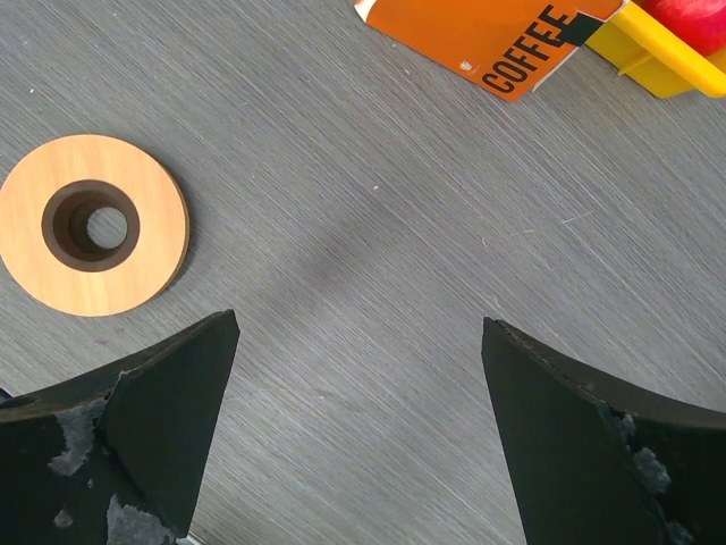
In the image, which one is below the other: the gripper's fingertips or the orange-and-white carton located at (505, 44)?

In the image, the gripper's fingertips are below the orange-and-white carton located at (505, 44).

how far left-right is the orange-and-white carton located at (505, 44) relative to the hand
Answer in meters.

Roughly 0.092 meters right for the orange-and-white carton located at (505, 44).

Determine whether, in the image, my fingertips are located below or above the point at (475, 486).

In the image, the fingertips are above the point at (475, 486).

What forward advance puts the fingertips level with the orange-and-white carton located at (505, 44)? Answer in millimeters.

Looks like 210 millimeters.

